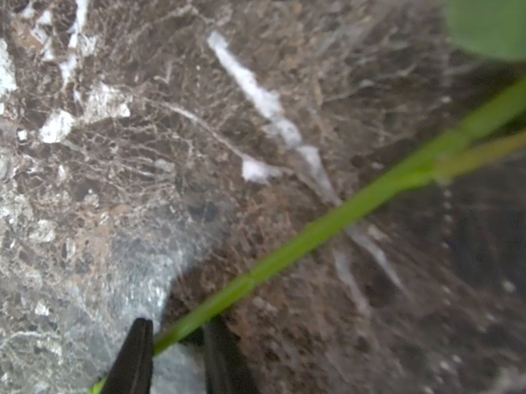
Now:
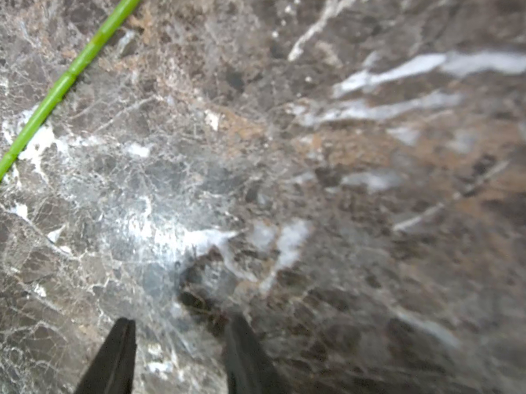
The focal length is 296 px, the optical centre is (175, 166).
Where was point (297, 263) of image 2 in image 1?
out of view
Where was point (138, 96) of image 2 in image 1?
out of view
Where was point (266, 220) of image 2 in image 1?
out of view
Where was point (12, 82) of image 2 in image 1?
[67, 351]
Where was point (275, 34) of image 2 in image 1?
[429, 391]
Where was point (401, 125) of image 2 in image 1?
out of view
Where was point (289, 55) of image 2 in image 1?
out of view
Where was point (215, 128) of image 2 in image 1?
out of view
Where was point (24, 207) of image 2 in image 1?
out of view
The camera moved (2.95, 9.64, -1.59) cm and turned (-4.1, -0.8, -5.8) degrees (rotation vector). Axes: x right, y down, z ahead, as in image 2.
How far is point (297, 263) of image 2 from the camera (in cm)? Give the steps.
Same point in image 1: out of view, so can't triangulate
Depth by eye ≈ 9.9 cm
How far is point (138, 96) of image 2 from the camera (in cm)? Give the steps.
Same point in image 1: out of view, so can't triangulate
Depth by eye ≈ 11.8 cm
